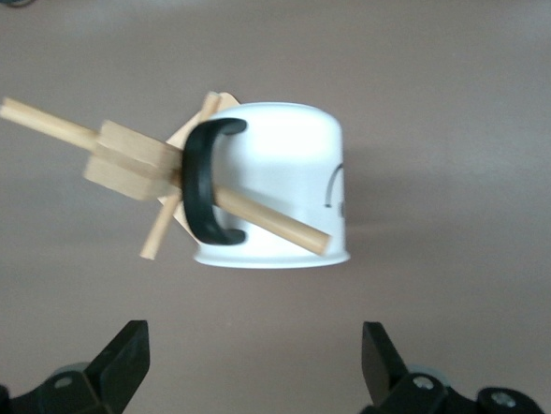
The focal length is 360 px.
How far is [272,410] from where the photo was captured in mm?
502

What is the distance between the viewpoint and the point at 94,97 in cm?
47.1

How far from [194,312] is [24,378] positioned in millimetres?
245

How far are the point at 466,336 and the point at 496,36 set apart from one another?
0.413 metres

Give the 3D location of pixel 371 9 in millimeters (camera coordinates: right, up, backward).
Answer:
(127, 260, -473)

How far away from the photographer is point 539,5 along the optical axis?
18.83 inches

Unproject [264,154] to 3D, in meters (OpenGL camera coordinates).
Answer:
(-0.006, 0.028, -0.191)

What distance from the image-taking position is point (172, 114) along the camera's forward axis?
1.555 feet

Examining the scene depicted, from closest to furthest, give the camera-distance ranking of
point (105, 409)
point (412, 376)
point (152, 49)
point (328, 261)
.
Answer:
point (105, 409)
point (412, 376)
point (328, 261)
point (152, 49)

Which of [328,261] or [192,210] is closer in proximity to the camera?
[192,210]

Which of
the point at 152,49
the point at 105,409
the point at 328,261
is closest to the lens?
the point at 105,409

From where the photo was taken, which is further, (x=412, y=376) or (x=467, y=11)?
(x=467, y=11)

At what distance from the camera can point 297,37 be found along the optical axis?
47.2cm

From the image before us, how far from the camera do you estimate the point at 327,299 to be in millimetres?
494

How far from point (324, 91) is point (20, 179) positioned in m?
0.416

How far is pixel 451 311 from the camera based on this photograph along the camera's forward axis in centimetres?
50.0

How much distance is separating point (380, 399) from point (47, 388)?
0.102 m

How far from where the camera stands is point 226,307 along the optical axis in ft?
1.612

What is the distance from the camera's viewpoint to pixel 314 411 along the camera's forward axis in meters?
0.503

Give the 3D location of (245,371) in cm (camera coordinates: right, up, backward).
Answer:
(-4.1, -22.5, -49.7)

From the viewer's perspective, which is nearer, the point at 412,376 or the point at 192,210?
the point at 412,376

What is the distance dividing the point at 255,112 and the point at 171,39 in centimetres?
34.5

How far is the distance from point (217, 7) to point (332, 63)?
0.167 m
